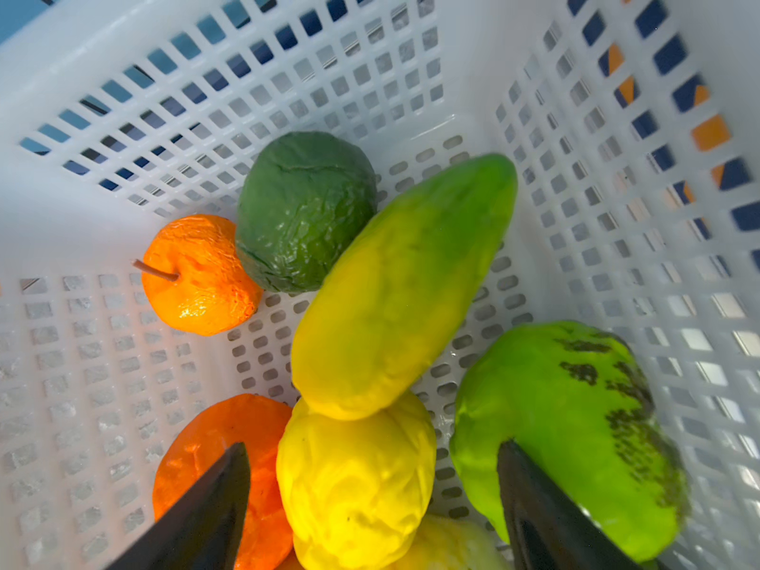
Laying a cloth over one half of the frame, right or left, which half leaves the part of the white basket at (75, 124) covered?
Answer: left
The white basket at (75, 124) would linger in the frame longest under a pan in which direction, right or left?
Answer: left
